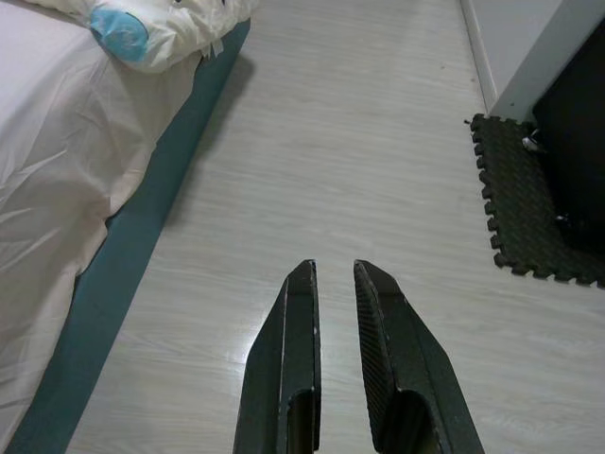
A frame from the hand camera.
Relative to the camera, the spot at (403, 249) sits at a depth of 93.3 cm.
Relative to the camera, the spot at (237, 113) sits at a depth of 114.6 cm.
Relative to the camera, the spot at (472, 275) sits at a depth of 91.4 cm.
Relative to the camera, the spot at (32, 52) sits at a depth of 50.8 cm.
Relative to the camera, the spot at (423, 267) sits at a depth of 91.4 cm.
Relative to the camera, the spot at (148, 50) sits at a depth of 57.3 cm.
